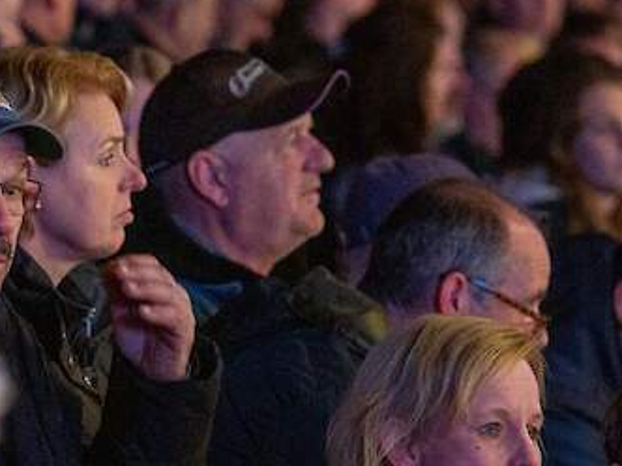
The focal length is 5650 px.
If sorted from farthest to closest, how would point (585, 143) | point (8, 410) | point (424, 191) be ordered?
point (585, 143) → point (424, 191) → point (8, 410)

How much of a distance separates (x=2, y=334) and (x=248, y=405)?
1.66 meters

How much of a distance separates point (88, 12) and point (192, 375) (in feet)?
21.3

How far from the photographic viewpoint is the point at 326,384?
9188 mm

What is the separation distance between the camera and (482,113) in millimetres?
15399

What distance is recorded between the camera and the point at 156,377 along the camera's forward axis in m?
7.93

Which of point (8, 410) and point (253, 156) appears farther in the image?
point (253, 156)

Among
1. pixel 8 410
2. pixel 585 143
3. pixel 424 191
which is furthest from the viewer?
pixel 585 143

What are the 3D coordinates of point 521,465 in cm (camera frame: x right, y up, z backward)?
(29, -32, -780)

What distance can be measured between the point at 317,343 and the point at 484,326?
1.35 meters

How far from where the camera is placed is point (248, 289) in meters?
9.60

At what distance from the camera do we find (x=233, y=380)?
9.24 m

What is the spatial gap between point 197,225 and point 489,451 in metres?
2.33

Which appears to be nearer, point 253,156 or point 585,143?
point 253,156

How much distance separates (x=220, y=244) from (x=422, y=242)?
421 mm

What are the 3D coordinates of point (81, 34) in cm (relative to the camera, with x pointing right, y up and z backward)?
(-58, 50, -1430)

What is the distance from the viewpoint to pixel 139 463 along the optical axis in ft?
26.0

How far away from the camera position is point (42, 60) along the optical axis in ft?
28.4

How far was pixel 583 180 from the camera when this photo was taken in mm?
12990

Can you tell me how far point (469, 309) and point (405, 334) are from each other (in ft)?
5.70

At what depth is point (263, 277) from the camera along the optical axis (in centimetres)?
988

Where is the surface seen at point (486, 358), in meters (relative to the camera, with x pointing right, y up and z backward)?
(0.24, -0.17, -7.83)

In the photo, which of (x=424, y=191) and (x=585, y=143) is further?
(x=585, y=143)
